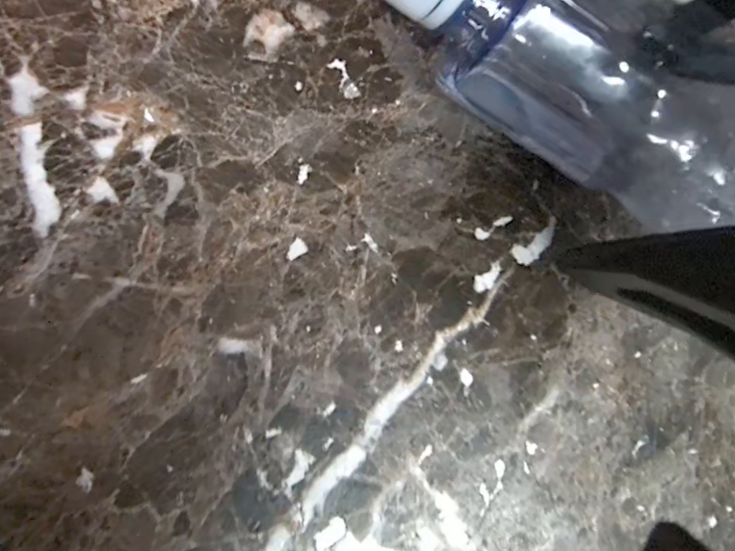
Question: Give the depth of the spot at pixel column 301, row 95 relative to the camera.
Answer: 7.1 inches.

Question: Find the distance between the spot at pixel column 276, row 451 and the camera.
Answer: 6.5 inches.

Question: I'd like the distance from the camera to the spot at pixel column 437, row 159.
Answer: 7.8 inches.

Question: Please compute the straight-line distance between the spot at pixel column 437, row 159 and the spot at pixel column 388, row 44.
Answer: 1.4 inches.

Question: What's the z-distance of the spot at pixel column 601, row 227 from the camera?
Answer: 8.7 inches.

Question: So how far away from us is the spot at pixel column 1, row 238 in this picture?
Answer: 5.6 inches.

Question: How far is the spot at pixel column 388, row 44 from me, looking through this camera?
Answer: 7.7 inches.

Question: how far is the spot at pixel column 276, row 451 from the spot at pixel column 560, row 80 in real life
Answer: 4.6 inches.

